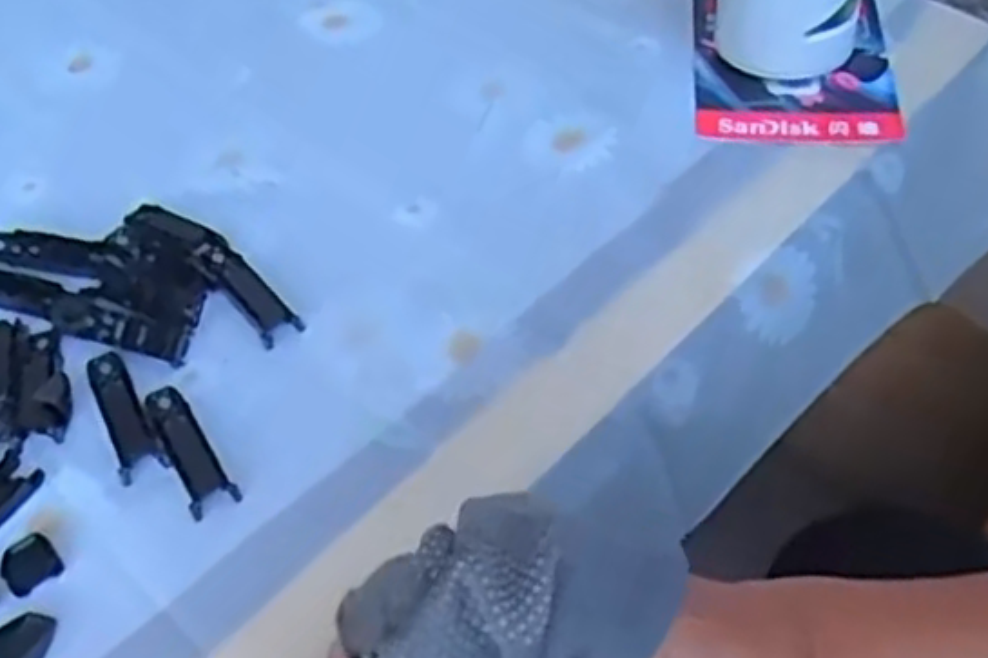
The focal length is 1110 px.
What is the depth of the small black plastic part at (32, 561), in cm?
39.7
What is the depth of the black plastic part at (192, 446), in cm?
42.9
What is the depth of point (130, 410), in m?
0.438
